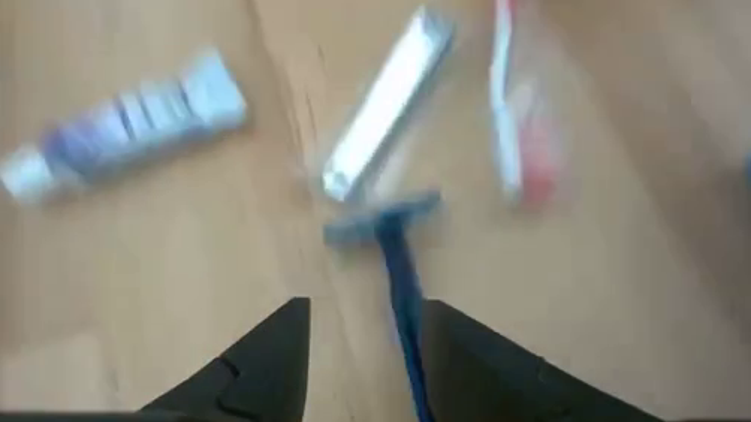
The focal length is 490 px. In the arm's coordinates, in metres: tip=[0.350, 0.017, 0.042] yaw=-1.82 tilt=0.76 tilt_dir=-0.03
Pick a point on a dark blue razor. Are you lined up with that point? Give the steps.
Dark blue razor: at (400, 295)
Going straight down, the gripper lands at: (393, 349)
Offset right in the image ≈ 0.003 m
Offset up in the image ≈ 0.016 m
Image right, in the arm's axes = (cos(yaw), sin(yaw)) = (cos(-1.82), sin(-1.82)) = (-0.247, -0.969)
Image up, in the arm's axes = (-sin(yaw), cos(yaw)) = (0.969, -0.247)
Move = offset right × image right + offset up × image up = 0.003 × (-0.247, -0.969) + 0.016 × (0.969, -0.247) = (0.015, -0.007) m
New position = tip + move = (0.350, 0.017) + (0.015, -0.007) = (0.365, 0.010) m
Length of the move = √(0.015² + (-0.007)²) = 0.017 m
Lined up (within 0.02 m)? 0.017 < 0.02, so yes
